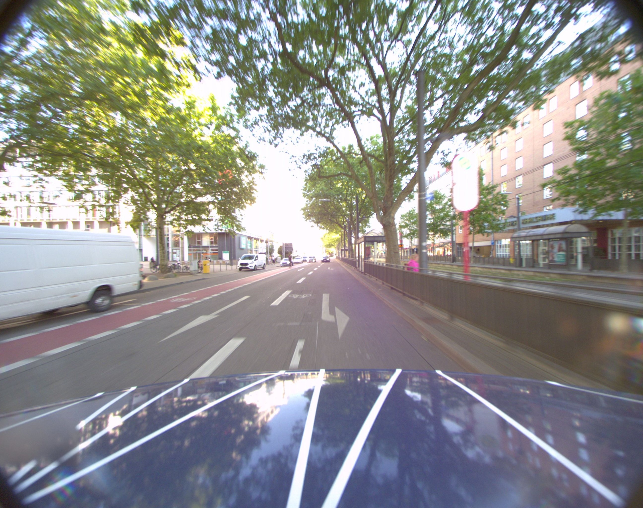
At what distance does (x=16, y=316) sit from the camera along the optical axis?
5206 millimetres

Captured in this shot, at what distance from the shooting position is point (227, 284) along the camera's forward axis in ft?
47.7

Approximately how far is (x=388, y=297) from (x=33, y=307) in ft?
31.9

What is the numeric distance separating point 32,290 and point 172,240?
51843 mm

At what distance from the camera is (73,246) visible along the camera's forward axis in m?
6.50

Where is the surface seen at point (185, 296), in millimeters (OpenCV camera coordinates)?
(-6414, 1857, 10563)

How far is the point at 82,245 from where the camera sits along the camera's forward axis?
22.2 feet

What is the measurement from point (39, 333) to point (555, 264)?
1064 inches

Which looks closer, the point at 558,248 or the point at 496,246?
the point at 558,248

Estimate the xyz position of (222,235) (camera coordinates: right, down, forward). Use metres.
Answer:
(-20.73, -4.37, 46.86)

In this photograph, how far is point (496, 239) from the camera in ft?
129

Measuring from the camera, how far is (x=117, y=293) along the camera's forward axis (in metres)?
7.71

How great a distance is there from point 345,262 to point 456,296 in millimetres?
31230

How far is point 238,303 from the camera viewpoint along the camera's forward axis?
8.46m

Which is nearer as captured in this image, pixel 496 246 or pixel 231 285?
pixel 231 285

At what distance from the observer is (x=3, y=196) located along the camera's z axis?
1413cm

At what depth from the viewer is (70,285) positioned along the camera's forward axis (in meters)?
6.30

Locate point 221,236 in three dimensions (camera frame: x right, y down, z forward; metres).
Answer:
(-21.08, -4.22, 46.91)

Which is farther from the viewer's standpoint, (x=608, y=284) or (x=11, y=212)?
(x=11, y=212)

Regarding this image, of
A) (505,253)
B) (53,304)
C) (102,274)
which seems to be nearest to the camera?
(53,304)

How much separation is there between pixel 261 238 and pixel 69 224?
40.8 metres

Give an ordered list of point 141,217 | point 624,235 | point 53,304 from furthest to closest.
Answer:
point 141,217, point 624,235, point 53,304

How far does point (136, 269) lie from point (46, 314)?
9.40 ft
